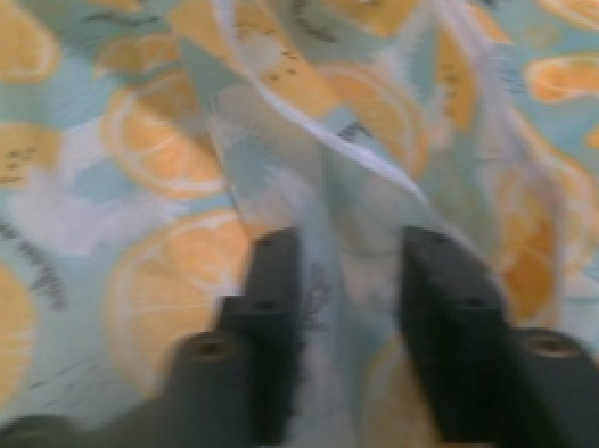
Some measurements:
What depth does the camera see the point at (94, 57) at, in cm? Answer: 14.7 centimetres.
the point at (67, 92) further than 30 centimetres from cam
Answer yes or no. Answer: No.
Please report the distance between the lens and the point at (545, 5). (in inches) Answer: 6.5 inches.
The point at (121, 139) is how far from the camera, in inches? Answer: 4.7 inches.
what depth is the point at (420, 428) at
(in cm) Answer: 7.9 centimetres.
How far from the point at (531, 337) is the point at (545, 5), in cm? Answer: 14.1 centimetres.
